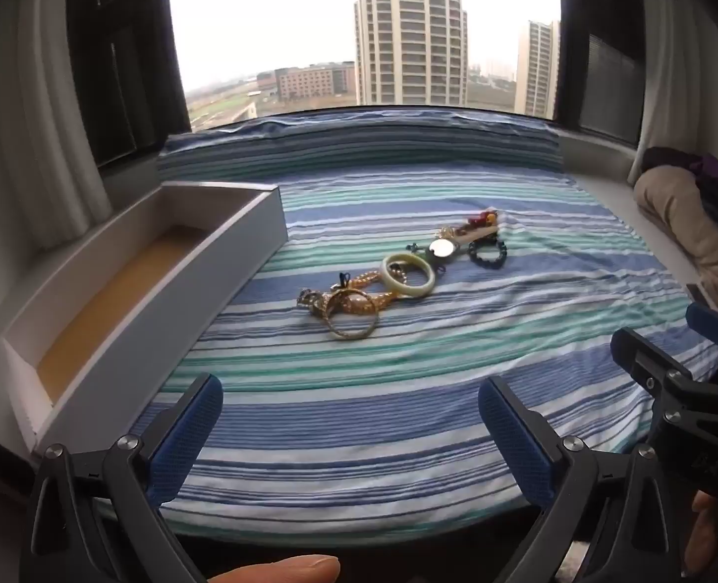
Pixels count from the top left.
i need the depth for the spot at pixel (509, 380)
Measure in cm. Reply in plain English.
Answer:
Its depth is about 29.3 cm.
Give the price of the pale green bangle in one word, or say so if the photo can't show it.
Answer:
Unknown
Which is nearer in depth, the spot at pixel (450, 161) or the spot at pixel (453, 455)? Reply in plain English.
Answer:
The spot at pixel (453, 455) is nearer the lens.
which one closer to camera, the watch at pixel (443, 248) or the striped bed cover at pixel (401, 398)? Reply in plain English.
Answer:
That's the striped bed cover.
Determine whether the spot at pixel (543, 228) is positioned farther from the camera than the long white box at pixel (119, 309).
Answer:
Yes
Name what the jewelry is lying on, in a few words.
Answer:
A striped cloth
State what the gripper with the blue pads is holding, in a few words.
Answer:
Nothing, its jaws are empty
